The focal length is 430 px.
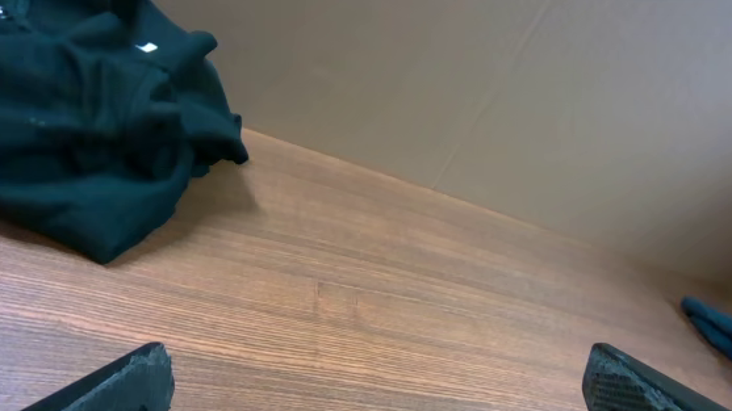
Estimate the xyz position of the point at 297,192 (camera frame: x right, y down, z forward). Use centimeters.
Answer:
(-8.0, -1.5, 50.7)

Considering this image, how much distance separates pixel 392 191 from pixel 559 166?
0.906 ft

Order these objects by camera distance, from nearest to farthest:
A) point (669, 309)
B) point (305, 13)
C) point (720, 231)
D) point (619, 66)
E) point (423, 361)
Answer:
point (423, 361) < point (305, 13) < point (619, 66) < point (669, 309) < point (720, 231)

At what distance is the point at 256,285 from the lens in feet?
1.159

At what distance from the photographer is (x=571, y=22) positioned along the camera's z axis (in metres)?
0.540

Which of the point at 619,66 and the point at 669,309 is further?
the point at 669,309

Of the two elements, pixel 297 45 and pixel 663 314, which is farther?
pixel 663 314

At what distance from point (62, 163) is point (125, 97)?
6.3 centimetres

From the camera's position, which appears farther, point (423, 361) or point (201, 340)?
point (423, 361)

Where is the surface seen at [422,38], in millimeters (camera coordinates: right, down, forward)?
(72, -212, 542)

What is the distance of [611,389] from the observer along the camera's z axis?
0.082m

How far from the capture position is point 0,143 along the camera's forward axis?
0.932 ft

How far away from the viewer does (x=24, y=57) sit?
29.8 cm

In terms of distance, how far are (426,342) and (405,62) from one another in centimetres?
35.9

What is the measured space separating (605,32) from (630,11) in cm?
3.6

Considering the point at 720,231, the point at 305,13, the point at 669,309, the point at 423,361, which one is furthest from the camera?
the point at 720,231

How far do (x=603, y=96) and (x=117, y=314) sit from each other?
639mm

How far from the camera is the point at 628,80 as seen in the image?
1.931 ft

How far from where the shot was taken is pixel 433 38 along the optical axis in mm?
543

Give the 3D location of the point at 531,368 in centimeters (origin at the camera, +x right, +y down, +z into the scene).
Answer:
(16.0, 15.7, 40.1)

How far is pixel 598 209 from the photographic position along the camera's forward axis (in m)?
0.720

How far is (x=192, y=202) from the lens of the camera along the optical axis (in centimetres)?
41.2

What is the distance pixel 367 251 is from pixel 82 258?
0.254 m
